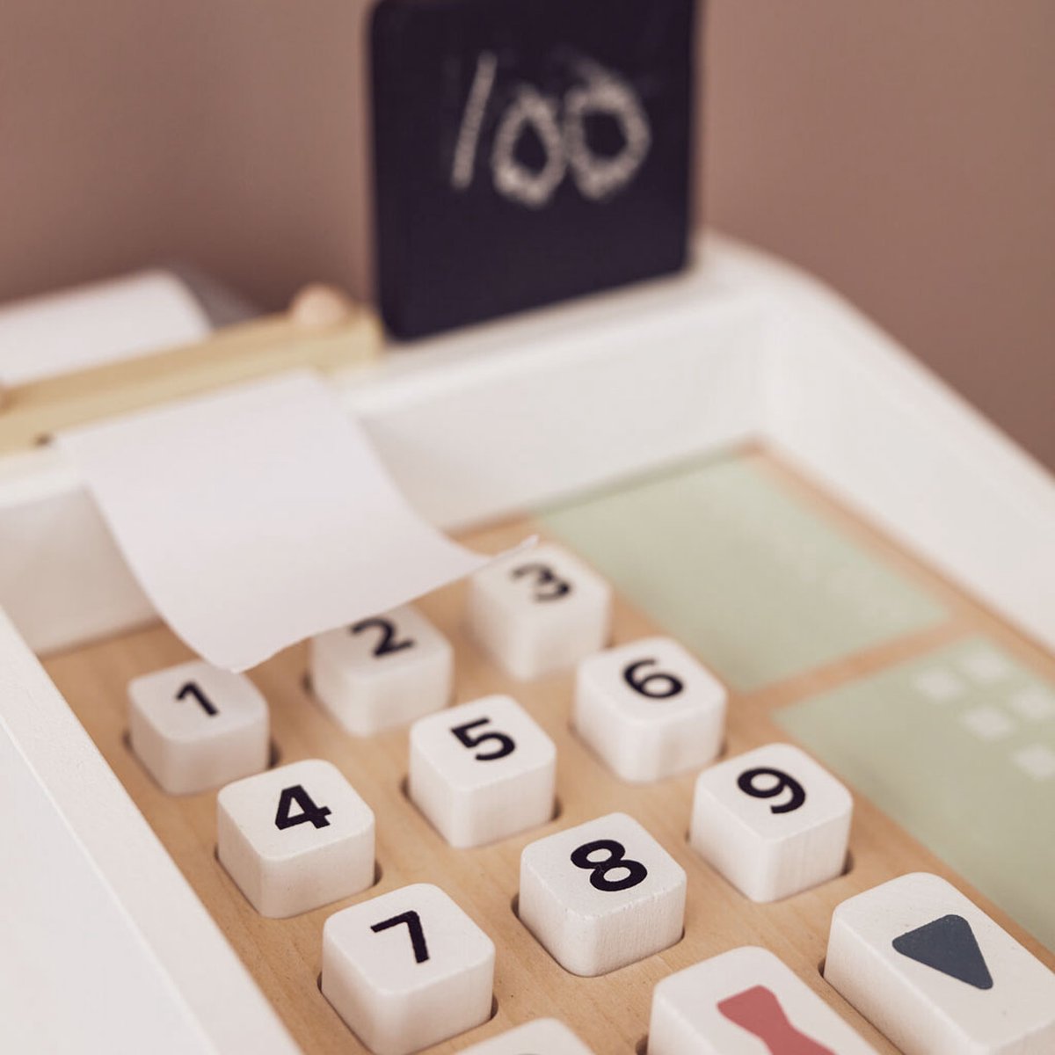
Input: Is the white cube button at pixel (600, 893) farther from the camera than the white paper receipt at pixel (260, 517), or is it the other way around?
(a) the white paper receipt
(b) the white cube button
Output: (a) the white paper receipt
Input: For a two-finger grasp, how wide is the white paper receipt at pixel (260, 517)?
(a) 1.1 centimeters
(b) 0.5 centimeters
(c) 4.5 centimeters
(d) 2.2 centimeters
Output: (c) 4.5 centimeters
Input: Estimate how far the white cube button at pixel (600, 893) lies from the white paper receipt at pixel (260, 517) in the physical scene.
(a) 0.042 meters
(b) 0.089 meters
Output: (b) 0.089 meters
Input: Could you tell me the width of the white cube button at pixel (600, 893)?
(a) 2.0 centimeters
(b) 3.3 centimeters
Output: (a) 2.0 centimeters
